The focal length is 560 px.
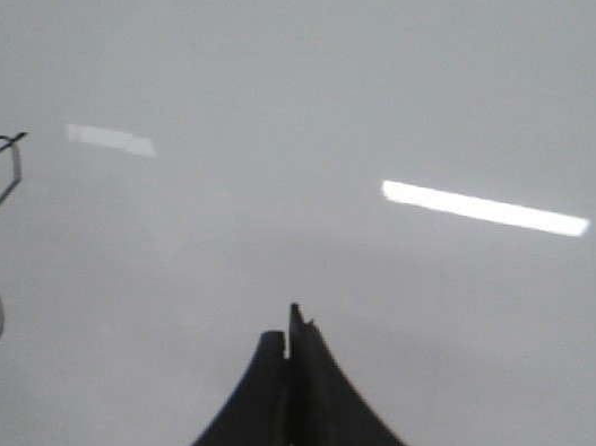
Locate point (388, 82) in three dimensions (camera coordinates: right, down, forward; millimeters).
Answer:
(54, -84, 335)

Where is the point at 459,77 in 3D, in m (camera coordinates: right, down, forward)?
(0.093, -0.084, 0.326)

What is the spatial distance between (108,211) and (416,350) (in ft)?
0.72

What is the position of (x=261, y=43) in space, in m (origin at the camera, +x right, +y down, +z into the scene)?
(-0.023, -0.114, 0.352)

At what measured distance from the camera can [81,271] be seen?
0.38 metres

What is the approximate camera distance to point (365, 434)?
76mm

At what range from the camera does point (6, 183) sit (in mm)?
394

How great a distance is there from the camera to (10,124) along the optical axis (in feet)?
1.29

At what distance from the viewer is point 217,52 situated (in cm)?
35.9

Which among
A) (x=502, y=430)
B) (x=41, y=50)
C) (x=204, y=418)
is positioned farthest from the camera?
(x=41, y=50)

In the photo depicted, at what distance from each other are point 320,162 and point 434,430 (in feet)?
0.56

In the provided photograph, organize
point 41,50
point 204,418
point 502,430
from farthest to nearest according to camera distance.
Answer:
point 41,50
point 204,418
point 502,430

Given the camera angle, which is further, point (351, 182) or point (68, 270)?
point (68, 270)

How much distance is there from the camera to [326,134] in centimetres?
34.2

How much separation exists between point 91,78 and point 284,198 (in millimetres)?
161

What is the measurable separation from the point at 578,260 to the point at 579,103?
0.284ft

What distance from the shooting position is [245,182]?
1.159 feet

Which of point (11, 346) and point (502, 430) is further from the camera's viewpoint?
point (11, 346)

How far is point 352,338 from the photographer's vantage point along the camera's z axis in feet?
1.10

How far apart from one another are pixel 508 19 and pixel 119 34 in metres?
0.25

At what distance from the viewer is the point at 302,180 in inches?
13.58

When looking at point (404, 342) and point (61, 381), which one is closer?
point (404, 342)

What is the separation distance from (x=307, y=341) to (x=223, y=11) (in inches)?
11.90
